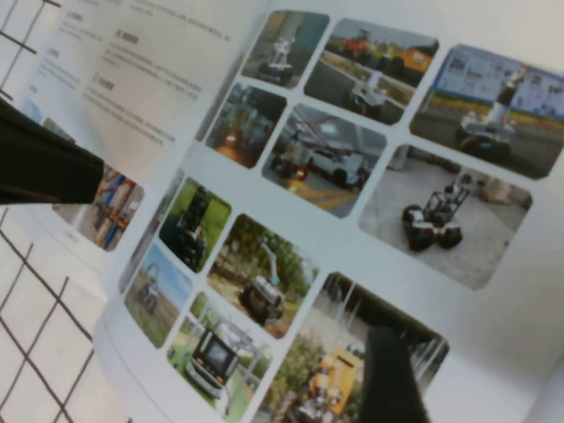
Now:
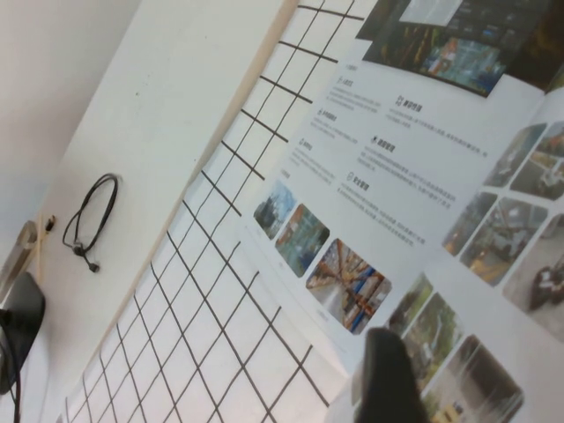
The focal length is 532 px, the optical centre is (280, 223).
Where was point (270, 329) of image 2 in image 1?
[24, 266]
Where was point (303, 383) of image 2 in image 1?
[62, 317]
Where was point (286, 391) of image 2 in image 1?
[44, 330]
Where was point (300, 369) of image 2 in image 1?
[58, 303]
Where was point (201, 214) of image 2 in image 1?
out of view
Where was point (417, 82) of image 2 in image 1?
out of view
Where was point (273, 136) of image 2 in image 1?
[21, 49]
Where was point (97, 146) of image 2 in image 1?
out of view
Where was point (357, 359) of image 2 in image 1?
[112, 278]
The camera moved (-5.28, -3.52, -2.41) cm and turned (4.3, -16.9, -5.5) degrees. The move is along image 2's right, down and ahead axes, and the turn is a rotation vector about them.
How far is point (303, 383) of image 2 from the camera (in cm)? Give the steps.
Same point in image 1: (62, 317)
Lens distortion: small
With the camera's turn undone = (62, 317) rotated by (-4.3, 16.9, 5.5) degrees = (219, 338)
Shift in x = 219 − 303 = -84 px
Pixels from centre = 219 − 280 = -61 px
Depth = (focal length × move right − pixels from centre × move ahead) ÷ shift = (532 × (-5.28) − (-61) × (-2.41)) ÷ (-84) = (-2808.96 − 147.01) ÷ (-84) = -2955.97 ÷ (-84) = 35.2 cm
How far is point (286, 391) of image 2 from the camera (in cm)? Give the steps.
Same point in image 1: (44, 330)
Lens distortion: small
With the camera's turn undone = (44, 330) rotated by (-4.3, 16.9, 5.5) degrees = (202, 347)
Shift in x = 202 − 286 = -84 px
Pixels from centre = 202 − 280 = -78 px
Depth = (focal length × move right − pixels from centre × move ahead) ÷ shift = (532 × (-5.28) − (-78) × (-2.41)) ÷ (-84) = (-2808.96 − 187.98) ÷ (-84) = -2996.94 ÷ (-84) = 35.7 cm
